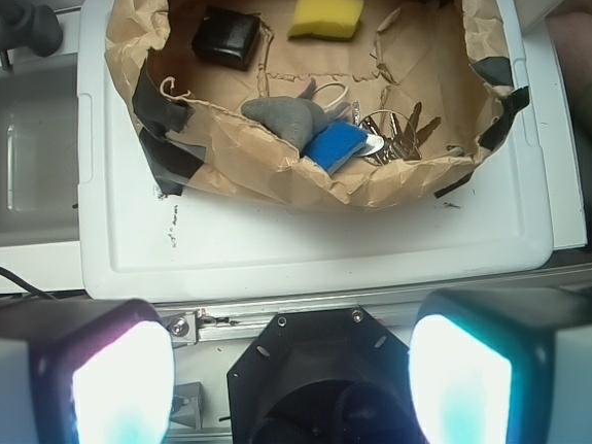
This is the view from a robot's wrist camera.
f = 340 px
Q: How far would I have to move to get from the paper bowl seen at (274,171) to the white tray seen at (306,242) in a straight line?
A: approximately 12.3 centimeters
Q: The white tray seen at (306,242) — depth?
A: approximately 28.9 centimeters
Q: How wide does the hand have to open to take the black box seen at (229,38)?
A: approximately 5.0 centimeters
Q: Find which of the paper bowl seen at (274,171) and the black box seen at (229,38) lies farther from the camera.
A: the black box
